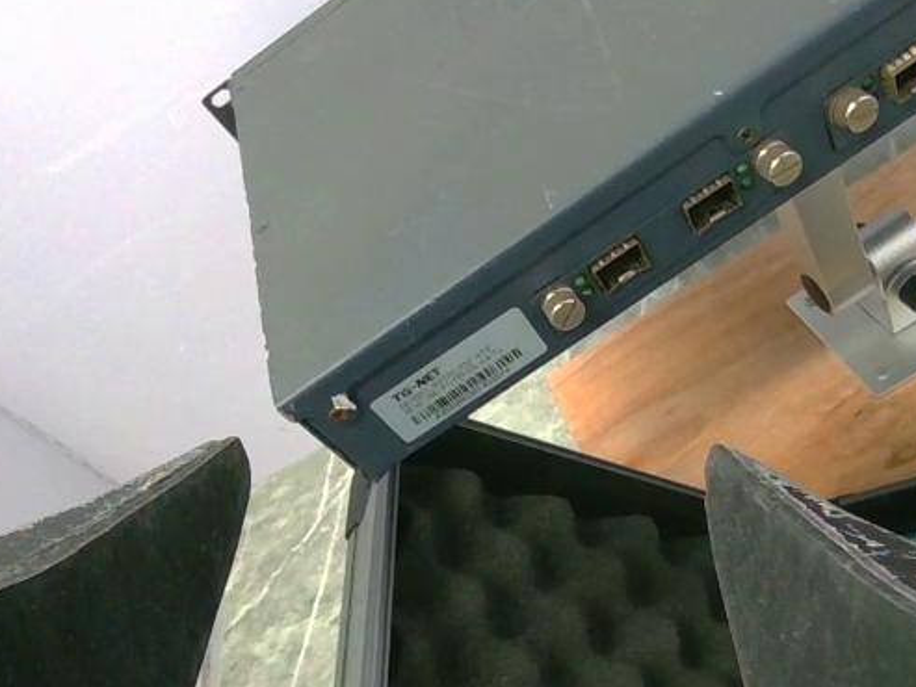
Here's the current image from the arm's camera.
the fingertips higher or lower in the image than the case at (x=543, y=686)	higher
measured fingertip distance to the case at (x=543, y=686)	0.190m
